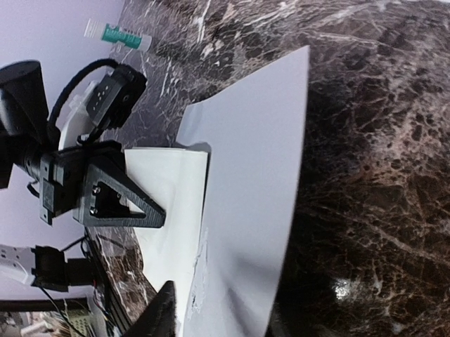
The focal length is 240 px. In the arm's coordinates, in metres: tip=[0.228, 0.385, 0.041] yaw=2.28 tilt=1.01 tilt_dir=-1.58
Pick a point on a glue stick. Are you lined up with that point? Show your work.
Glue stick: pixel (105, 31)
Spot straight below the gripper: (242, 284)
Error right in the image ≈ -0.173 m
Error up in the image ≈ 0.241 m
Image right, in the arm's axes = (cos(yaw), sin(yaw)) = (cos(2.28), sin(2.28)) = (-0.651, 0.759)
Image up, in the arm's axes = (-sin(yaw), cos(yaw)) = (-0.759, -0.651)
Move = error right · image right + error up · image up = -0.173 · (-0.651, 0.759) + 0.241 · (-0.759, -0.651) = (-0.070, -0.288) m
New position = tip + move = (0.228, 0.385) + (-0.070, -0.288) = (0.158, 0.097) m
Distance to move = √((-0.070)² + (-0.288)²) = 0.296 m
Lined up (within 0.02 m)? 0.296 ≥ 0.02, so no
